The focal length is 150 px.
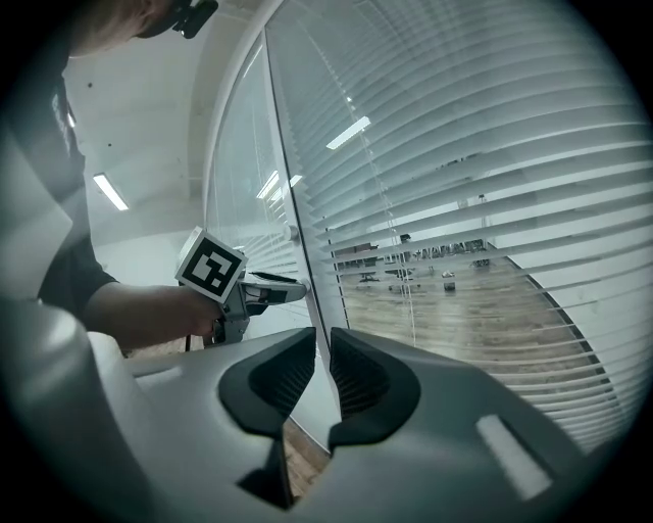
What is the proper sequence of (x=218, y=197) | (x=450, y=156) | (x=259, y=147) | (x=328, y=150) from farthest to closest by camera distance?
(x=218, y=197) > (x=259, y=147) > (x=328, y=150) > (x=450, y=156)

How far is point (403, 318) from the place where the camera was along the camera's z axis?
178mm

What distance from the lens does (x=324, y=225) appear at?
0.798 ft

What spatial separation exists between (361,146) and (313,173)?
0.302 feet

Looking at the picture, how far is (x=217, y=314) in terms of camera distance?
16.3cm

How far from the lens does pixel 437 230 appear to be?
0.451 feet

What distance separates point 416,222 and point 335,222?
11.7 cm

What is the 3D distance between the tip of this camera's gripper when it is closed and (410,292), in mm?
124

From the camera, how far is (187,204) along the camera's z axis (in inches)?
105.68

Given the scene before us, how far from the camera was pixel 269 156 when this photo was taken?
1.072 feet

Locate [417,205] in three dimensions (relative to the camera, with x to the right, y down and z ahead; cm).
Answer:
(9.8, -5.6, 14.7)

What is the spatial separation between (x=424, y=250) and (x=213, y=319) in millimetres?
267

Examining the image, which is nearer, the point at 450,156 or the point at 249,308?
the point at 450,156

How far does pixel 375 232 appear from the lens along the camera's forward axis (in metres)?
0.19

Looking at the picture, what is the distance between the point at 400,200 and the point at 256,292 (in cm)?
21.5

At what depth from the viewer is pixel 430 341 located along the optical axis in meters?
0.16

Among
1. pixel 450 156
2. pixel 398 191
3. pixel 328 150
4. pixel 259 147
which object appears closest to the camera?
pixel 450 156

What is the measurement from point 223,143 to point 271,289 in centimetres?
113.6

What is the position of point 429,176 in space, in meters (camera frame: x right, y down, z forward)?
(0.106, -0.085, 0.131)

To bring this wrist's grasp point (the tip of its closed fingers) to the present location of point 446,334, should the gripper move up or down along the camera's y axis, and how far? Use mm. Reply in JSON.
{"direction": "down", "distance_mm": 35}

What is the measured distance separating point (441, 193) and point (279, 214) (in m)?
0.31

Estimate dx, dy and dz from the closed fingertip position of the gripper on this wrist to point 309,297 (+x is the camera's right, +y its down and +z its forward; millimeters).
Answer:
(-23, 15, 154)

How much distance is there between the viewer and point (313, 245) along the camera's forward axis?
0.833ft

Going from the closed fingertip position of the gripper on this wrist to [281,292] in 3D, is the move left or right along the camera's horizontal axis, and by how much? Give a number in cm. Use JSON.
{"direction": "left", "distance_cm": 6.2}

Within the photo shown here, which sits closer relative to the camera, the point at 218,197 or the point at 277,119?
the point at 277,119

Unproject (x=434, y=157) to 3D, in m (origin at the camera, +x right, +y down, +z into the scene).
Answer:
(0.110, -0.103, 0.122)

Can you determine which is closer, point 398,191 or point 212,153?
point 398,191
